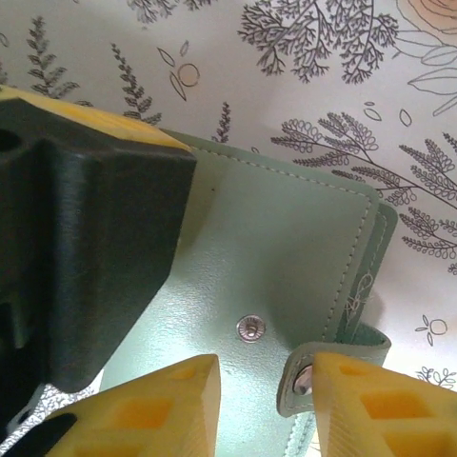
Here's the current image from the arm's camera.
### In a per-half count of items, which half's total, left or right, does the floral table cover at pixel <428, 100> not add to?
left

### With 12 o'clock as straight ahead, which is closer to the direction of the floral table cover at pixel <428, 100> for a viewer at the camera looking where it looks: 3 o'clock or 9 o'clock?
3 o'clock

